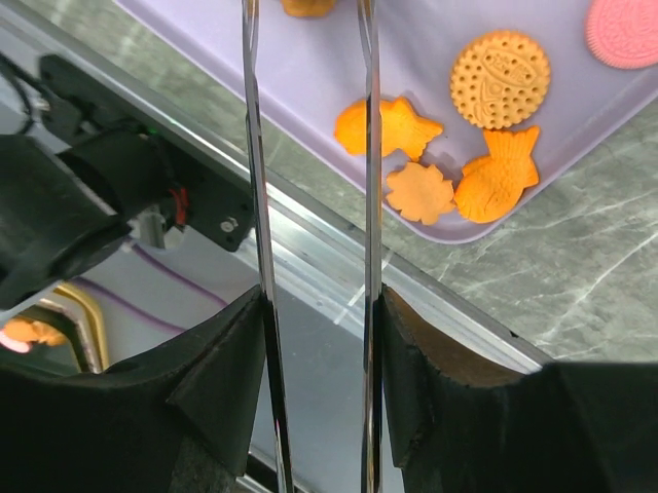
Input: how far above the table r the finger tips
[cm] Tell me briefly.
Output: I'd estimate 14.1 centimetres.
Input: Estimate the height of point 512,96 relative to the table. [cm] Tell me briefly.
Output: Its height is 1.6 centimetres.
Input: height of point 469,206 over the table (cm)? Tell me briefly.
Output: It's 2.1 centimetres up.
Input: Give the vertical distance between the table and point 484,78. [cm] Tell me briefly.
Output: Its height is 1.6 centimetres.
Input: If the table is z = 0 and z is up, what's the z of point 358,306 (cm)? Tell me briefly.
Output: It's 0.0 centimetres up.
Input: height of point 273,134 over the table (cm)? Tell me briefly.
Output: Its height is 0.0 centimetres.
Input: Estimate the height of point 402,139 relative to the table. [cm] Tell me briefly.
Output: Its height is 1.6 centimetres.
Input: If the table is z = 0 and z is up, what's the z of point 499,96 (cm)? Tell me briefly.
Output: Its height is 1.6 centimetres.
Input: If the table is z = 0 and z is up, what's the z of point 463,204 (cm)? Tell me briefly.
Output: Its height is 2.0 centimetres.
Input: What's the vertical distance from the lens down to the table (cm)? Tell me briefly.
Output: It's 24.5 centimetres up.
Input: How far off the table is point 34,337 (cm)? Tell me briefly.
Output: Its height is 4.3 centimetres.
